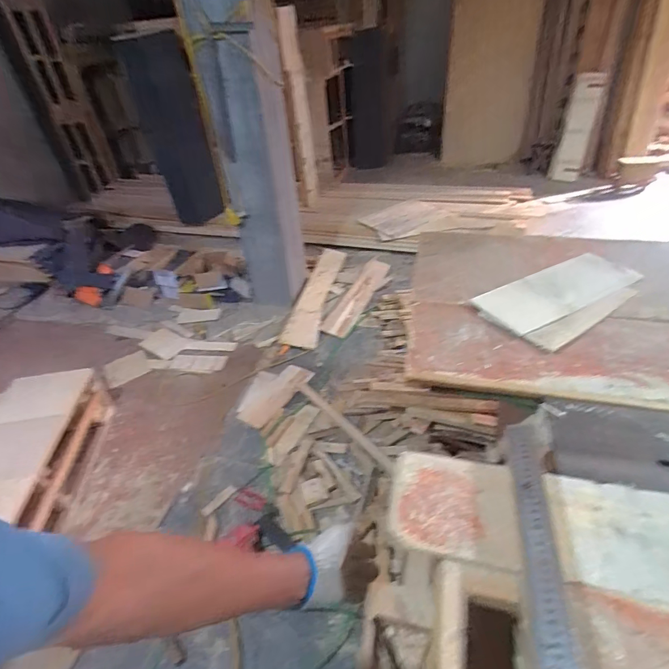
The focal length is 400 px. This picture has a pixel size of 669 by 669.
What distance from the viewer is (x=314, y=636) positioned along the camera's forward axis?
110.0 centimetres

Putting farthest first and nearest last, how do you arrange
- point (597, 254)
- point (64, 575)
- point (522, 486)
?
point (597, 254) → point (522, 486) → point (64, 575)

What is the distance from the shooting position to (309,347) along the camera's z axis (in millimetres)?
1977

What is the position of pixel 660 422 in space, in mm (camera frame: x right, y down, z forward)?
(521, 140, 634)

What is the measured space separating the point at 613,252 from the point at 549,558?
2.756ft

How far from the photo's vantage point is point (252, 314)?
2273mm

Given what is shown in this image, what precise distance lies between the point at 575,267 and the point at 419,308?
0.395 m

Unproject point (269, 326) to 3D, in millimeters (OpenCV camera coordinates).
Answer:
(-355, -45, 2154)

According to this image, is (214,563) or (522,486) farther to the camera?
(522,486)

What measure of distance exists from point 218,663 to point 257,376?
106.0 cm

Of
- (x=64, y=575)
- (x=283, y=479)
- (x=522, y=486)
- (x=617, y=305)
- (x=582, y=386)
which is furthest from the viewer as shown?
(x=283, y=479)

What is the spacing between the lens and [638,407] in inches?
25.84

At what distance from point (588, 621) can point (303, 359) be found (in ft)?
5.356

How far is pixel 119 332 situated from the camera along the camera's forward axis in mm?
2300

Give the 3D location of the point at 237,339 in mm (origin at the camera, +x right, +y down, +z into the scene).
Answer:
(-516, 29, 2122)

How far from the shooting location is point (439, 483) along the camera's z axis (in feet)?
1.926

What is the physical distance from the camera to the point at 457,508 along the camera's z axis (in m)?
0.558

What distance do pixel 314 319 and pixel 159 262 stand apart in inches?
47.81

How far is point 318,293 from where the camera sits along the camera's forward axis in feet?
7.683

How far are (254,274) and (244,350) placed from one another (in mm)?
510

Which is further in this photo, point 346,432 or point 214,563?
point 346,432

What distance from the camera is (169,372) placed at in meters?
1.968

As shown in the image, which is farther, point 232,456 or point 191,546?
point 232,456
